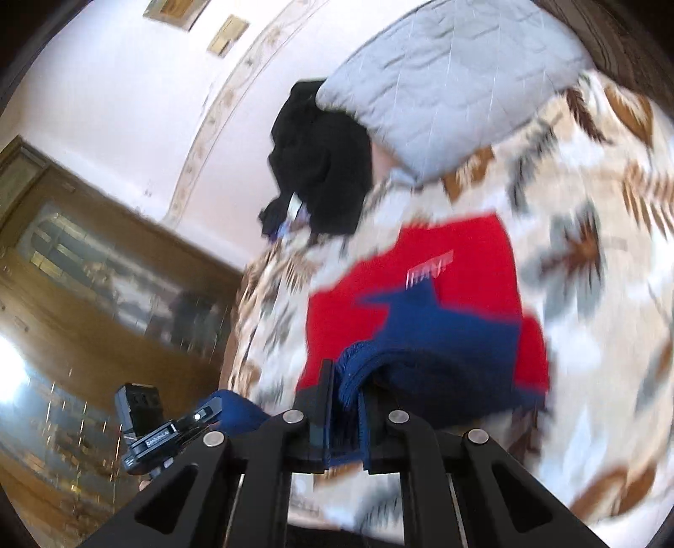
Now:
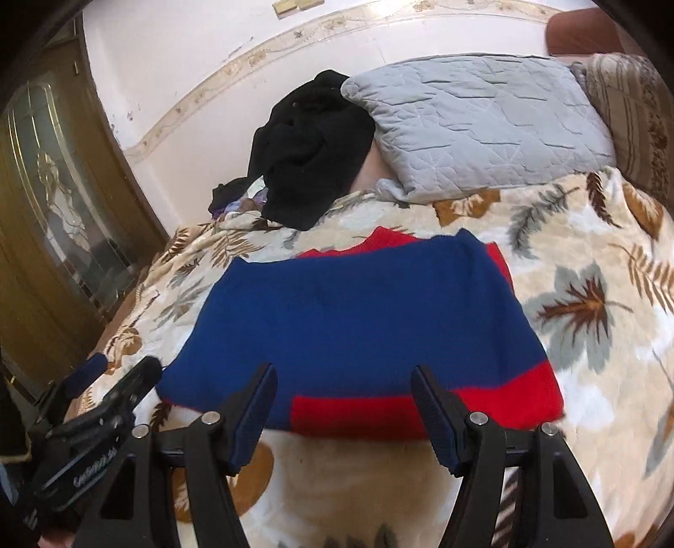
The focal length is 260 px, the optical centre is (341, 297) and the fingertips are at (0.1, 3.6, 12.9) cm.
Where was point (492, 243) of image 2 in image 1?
[492, 211]
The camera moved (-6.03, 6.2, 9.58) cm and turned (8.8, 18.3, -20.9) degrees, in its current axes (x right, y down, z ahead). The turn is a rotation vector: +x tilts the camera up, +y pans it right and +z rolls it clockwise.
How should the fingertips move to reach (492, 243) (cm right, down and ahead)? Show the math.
In image 1: (492, 211)
Lens distortion: too large to triangulate
Depth by eye ≈ 27.7 cm
Right of the camera ≈ 18.6 cm
Down from the camera ≈ -6.6 cm
Offset = (right, down, depth) − fingertips = (18.6, -6.6, 27.7) − (0.1, 3.6, 12.9) = (18.5, -10.2, 14.8) cm
Between the fingers? no
